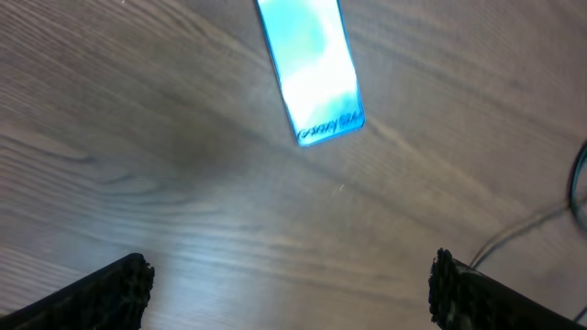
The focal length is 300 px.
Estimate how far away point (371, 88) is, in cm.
31.6
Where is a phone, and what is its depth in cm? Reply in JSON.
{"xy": [303, 22], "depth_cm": 27.9}
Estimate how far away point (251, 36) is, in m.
0.281
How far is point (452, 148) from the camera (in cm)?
35.3
